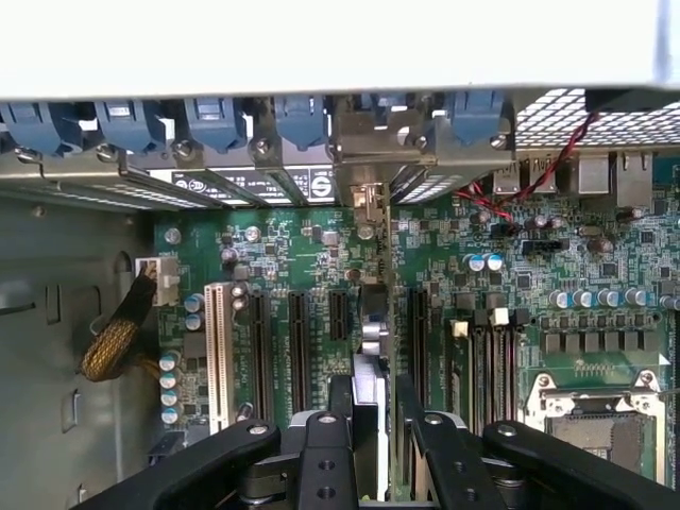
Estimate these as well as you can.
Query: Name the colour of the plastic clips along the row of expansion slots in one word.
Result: blue
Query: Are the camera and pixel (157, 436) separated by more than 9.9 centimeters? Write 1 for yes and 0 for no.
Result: 1
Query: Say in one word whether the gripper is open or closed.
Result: closed
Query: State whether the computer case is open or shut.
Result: open
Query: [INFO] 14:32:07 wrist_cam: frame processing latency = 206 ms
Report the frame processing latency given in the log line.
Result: 206 ms
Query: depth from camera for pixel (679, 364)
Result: 22.1 centimeters
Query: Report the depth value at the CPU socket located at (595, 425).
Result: 22.0 centimeters
